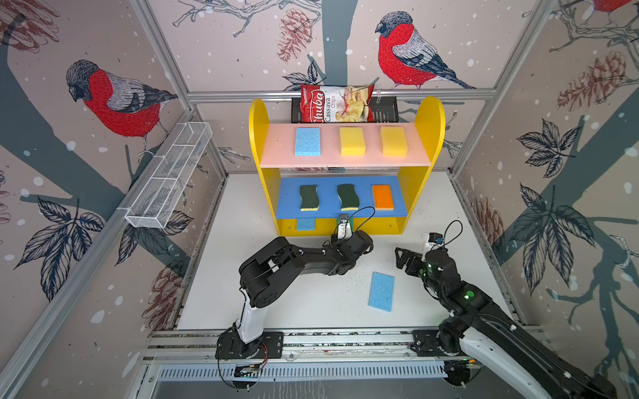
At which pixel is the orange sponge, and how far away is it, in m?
(383, 195), 0.933 m
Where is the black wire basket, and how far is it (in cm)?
(386, 110), 95.6 cm
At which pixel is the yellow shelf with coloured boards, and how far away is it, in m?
(312, 176), 1.255 m
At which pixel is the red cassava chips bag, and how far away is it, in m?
(319, 104), 0.890 m
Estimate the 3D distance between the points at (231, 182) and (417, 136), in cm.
90.6
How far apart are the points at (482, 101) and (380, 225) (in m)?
0.66
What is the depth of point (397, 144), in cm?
70.6
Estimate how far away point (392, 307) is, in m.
0.82
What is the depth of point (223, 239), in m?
0.99
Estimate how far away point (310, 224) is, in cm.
100.3
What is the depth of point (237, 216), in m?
1.06
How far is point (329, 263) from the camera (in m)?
0.63
